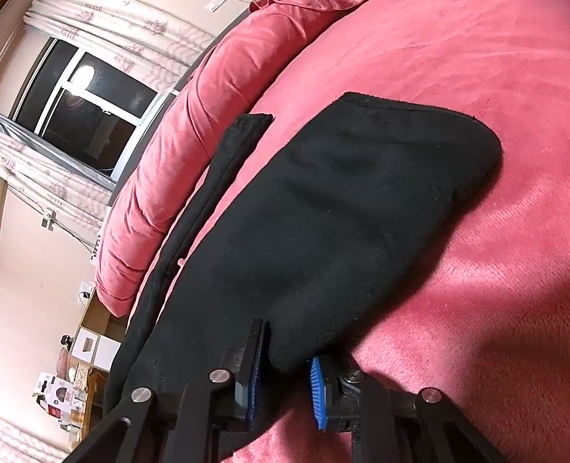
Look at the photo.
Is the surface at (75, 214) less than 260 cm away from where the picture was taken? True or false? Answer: True
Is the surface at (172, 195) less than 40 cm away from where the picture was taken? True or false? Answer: False
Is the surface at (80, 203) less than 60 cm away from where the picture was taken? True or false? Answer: False
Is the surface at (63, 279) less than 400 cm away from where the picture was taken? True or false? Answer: True
